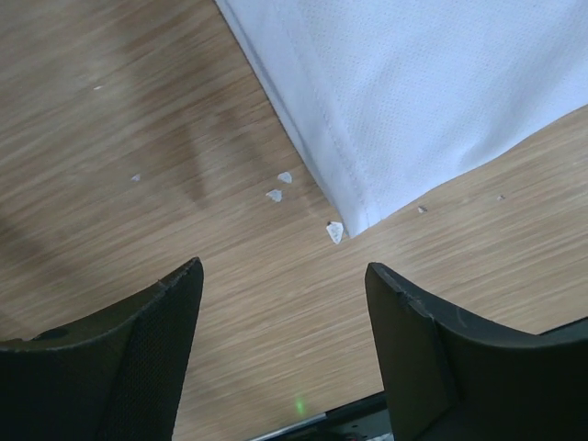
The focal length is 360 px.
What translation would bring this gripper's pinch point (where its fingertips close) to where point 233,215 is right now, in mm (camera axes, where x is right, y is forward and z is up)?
(-25, 20, 22)

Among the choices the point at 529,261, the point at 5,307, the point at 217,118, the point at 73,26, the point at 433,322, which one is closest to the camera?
the point at 433,322

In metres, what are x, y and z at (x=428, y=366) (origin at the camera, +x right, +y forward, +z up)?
(0.031, 0.084, -0.034)

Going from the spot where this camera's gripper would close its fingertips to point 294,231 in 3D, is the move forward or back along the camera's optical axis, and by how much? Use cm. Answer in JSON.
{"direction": "forward", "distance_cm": 3.3}

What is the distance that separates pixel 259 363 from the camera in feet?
0.86

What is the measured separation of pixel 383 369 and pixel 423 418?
0.116ft

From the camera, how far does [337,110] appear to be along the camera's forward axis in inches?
5.64

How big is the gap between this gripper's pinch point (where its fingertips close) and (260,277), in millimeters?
55

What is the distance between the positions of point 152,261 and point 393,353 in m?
0.12

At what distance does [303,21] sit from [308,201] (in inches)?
3.05

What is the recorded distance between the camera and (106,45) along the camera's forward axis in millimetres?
114

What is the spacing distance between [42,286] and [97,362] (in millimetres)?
142

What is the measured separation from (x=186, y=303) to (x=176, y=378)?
24 mm

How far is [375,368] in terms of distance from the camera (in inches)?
11.93

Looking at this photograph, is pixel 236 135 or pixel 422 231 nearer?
pixel 236 135

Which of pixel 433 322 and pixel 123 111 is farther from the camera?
pixel 123 111

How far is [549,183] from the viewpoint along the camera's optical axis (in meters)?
0.19

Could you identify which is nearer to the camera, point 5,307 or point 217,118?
point 217,118

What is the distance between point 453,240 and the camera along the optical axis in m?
0.21

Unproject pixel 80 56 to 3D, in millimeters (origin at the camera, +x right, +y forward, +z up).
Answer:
(-69, 115, 54)

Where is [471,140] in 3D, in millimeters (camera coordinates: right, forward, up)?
(77, 157, 36)

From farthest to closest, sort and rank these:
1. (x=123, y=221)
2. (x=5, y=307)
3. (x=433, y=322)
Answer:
(x=5, y=307)
(x=123, y=221)
(x=433, y=322)

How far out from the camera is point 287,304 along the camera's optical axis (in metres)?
0.22

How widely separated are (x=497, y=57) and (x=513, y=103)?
21 millimetres

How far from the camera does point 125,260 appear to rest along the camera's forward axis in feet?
0.57

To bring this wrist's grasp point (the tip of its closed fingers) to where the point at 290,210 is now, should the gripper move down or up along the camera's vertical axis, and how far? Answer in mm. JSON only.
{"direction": "up", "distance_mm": 24}

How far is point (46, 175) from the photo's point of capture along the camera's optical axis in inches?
5.49
